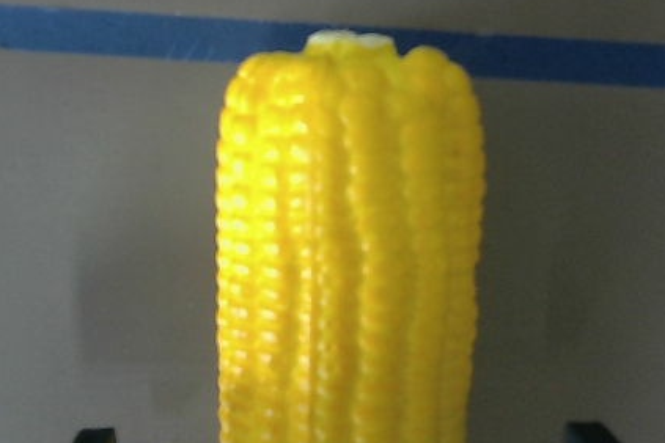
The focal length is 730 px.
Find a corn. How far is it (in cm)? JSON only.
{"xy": [352, 140], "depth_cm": 12.0}
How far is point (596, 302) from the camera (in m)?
0.170
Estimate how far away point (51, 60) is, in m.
0.161
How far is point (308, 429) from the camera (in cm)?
12.7
